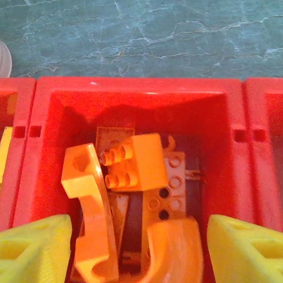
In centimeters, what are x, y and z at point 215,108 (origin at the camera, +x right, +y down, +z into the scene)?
(4.4, -2.0, 13.7)

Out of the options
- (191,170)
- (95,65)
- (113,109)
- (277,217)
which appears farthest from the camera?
(95,65)

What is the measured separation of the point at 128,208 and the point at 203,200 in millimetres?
59

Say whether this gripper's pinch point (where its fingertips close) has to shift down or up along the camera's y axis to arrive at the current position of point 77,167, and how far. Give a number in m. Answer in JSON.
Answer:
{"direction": "up", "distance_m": 0.018}

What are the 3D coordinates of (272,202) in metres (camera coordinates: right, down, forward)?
(0.063, 0.029, 0.111)

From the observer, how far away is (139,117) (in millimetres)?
163

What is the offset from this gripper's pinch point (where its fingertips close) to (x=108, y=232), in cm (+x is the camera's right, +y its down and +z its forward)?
(-1.9, 2.1, 4.6)

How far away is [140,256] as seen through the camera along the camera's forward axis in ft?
0.564

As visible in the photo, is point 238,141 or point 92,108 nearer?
point 238,141

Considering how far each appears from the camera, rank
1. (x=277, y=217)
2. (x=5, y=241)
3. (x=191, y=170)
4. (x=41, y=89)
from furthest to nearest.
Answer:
(x=191, y=170) > (x=41, y=89) > (x=277, y=217) > (x=5, y=241)

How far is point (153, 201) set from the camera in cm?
16.8

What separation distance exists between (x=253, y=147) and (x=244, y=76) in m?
0.125

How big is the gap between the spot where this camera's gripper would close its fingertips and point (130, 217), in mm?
95

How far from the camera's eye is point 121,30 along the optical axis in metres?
0.237

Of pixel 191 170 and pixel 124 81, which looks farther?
pixel 191 170

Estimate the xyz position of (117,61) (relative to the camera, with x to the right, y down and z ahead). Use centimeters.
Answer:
(-2.4, -7.9, 22.7)

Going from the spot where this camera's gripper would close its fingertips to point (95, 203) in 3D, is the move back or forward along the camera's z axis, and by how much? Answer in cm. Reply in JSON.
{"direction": "forward", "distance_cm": 4.7}

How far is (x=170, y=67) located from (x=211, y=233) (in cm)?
17.1

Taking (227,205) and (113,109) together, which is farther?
(113,109)

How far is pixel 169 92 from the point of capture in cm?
13.0

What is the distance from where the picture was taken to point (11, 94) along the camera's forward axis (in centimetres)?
13.6

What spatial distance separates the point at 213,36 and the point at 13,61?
0.205 m

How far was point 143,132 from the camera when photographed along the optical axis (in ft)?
0.631

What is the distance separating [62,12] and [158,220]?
234mm

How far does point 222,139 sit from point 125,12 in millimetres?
186

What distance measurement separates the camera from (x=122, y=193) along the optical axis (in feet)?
0.584

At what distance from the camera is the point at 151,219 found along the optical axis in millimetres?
166
